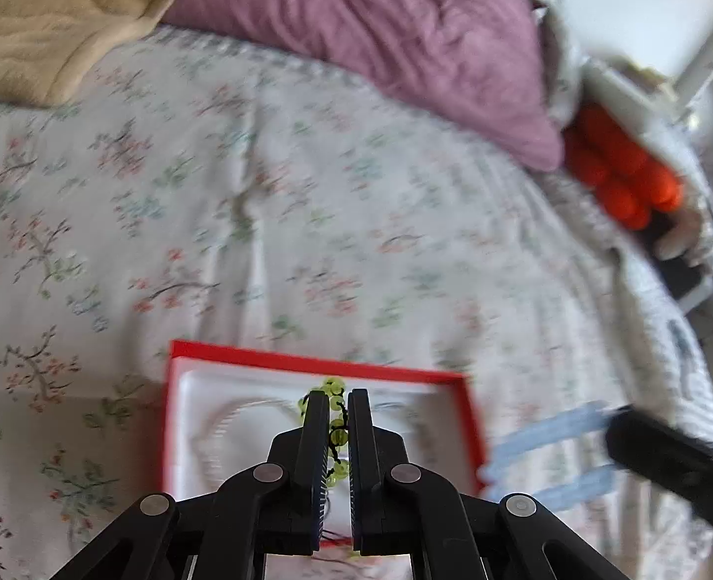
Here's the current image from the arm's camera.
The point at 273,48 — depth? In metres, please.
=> 0.442m.
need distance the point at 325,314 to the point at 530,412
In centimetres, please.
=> 22.0cm.
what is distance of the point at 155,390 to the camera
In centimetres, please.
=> 17.6cm.
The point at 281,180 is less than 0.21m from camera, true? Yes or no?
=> No.
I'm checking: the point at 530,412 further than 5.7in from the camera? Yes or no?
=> Yes.
